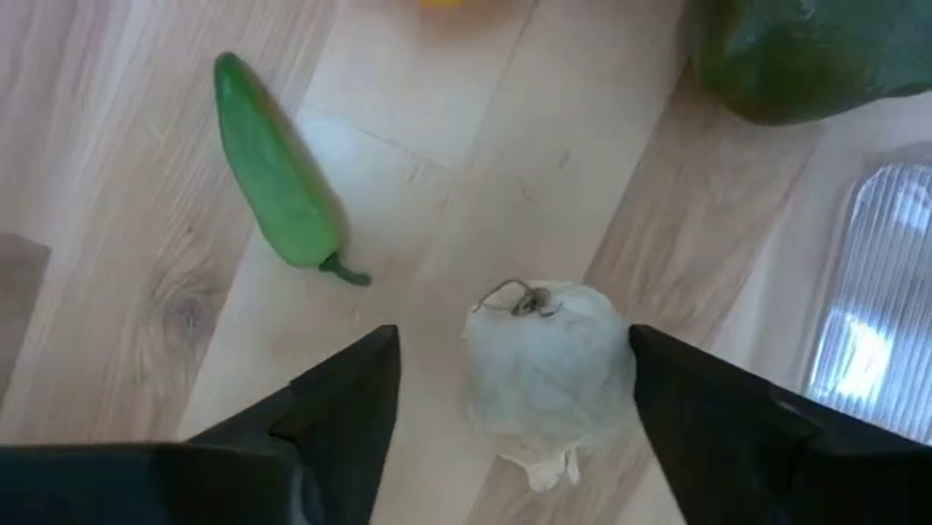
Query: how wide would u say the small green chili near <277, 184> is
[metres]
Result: My estimate is 0.019 m.
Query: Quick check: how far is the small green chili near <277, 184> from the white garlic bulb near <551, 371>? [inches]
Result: They're about 3.0 in apart.
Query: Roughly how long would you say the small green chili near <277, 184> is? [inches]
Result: Probably 2.3 in.
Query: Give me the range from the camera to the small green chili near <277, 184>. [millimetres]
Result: The camera is 111 mm from the small green chili near <277, 184>.
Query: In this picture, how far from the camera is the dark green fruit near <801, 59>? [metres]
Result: It's about 0.089 m away.
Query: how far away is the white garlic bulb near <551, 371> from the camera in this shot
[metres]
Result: 0.100 m from the camera.
